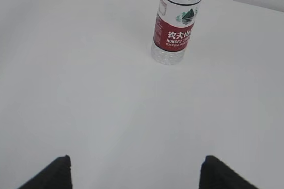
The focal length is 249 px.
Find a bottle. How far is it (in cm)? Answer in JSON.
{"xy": [175, 32], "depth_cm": 40.0}
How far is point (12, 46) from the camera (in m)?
0.455
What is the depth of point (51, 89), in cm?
40.9
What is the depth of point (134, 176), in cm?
34.0
